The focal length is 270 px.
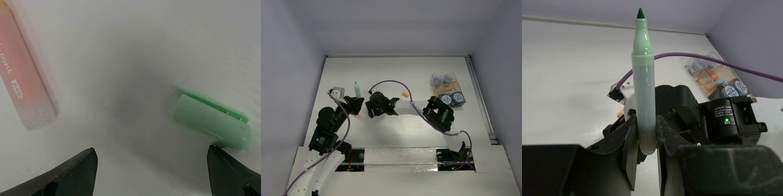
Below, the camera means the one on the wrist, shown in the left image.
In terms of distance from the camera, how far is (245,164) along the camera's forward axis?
136 mm

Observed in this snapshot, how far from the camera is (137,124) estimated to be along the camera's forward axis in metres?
0.158

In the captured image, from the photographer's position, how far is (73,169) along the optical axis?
11.4cm

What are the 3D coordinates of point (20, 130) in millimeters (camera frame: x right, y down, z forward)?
(-77, 24, 195)

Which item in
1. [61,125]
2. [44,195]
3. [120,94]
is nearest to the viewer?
[44,195]

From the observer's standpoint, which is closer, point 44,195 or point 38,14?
point 44,195

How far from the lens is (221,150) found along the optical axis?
0.130 m

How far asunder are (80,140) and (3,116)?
0.065 m

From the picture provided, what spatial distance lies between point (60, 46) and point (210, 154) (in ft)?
0.367

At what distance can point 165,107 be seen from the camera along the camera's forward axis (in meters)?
0.150

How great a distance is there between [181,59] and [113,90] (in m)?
0.045

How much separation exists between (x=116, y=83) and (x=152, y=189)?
2.71 inches

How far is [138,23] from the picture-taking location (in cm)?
15.1

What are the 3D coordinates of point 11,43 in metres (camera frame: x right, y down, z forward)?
(-0.074, -0.033, 0.176)

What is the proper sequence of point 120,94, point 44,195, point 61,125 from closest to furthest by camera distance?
point 44,195 → point 120,94 → point 61,125

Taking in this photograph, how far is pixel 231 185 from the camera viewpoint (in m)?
0.096

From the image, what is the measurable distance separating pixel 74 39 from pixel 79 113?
46mm

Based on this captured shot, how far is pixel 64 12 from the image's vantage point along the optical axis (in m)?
0.169

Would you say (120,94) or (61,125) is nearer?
(120,94)

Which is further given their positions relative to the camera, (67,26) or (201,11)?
(67,26)

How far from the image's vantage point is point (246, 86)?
0.431 ft

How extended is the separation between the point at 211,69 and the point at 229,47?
14 mm

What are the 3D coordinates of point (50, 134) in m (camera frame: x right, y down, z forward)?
(-0.054, 0.025, 0.185)
